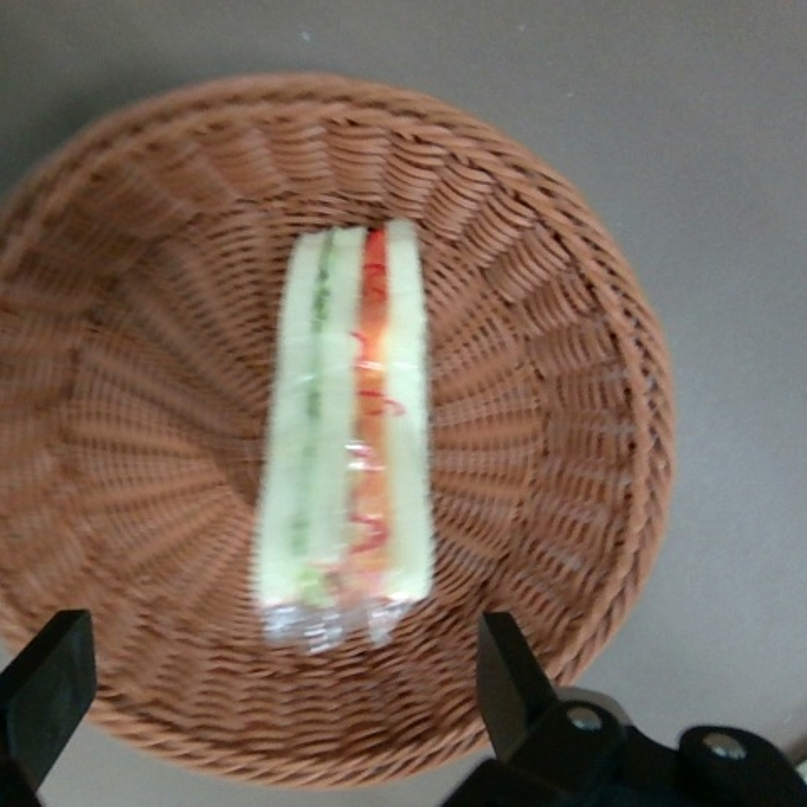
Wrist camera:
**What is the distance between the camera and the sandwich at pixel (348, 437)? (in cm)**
The sandwich at pixel (348, 437) sits about 20.0cm away.

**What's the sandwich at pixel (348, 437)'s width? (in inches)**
My estimate is 2.1in.

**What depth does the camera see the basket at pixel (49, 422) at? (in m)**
The depth is 0.290m.

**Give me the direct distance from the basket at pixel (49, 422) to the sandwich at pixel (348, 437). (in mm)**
Estimated: 160mm.

